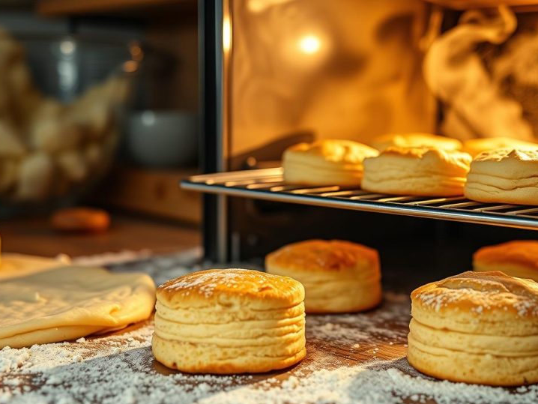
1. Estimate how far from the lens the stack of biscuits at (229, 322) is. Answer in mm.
526
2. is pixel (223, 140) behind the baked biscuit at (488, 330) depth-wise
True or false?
true
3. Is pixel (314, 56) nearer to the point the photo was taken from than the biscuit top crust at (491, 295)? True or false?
false
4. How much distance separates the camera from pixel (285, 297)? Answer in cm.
53.2
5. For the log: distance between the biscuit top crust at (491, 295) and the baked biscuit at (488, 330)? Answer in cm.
1.7
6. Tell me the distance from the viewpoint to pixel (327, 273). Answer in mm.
627
